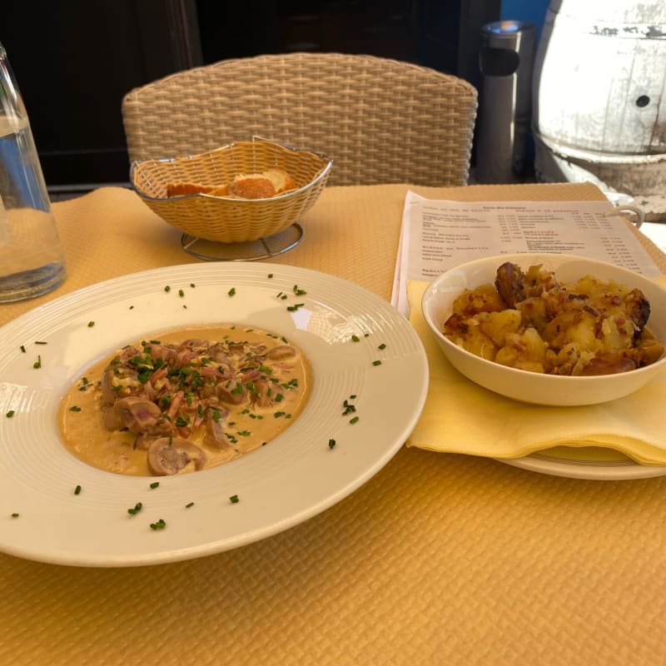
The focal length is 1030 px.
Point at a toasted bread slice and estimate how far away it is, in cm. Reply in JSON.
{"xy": [187, 188], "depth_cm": 101.5}
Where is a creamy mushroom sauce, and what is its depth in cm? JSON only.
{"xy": [184, 400], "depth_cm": 75.8}
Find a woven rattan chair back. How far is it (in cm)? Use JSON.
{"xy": [314, 113], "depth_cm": 135.2}
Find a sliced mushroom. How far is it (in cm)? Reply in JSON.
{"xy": [174, 456], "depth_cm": 72.3}
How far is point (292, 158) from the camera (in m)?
1.133
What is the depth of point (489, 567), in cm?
69.0
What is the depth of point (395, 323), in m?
0.804
